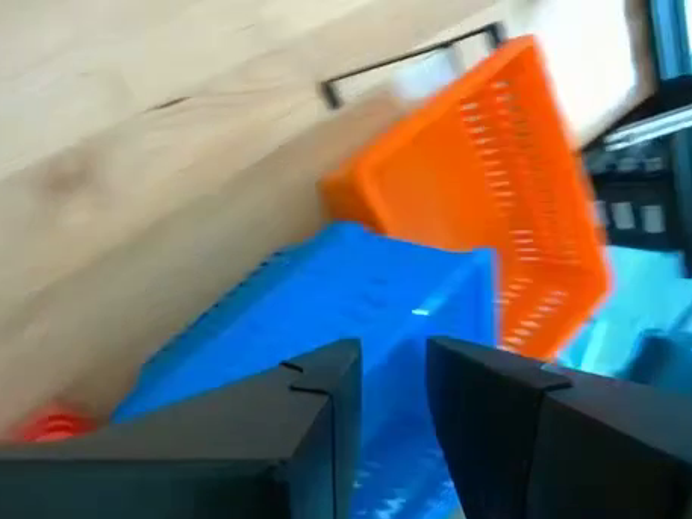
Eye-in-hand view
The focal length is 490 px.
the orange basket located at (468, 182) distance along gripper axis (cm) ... 19.5
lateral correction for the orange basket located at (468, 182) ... right
